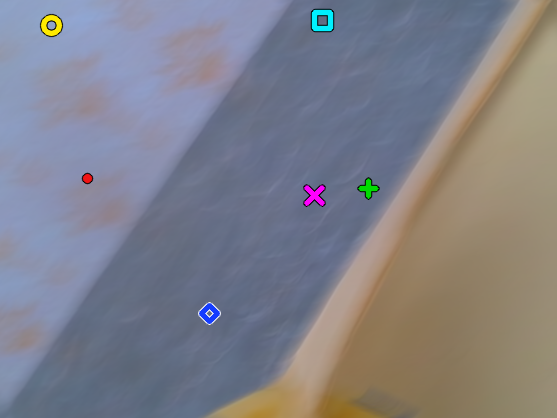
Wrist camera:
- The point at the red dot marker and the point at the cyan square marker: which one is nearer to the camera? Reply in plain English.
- The point at the cyan square marker, it seems.
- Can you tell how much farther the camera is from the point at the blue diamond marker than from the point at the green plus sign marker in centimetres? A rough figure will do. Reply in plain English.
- About 6cm further away.
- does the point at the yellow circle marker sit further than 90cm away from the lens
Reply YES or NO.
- NO
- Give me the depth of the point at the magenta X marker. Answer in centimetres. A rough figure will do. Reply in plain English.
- Roughly 29cm.
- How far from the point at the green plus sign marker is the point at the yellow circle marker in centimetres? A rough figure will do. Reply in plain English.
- It comes to 26cm.
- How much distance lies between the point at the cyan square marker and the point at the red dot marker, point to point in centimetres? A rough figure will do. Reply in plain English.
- approx 22cm
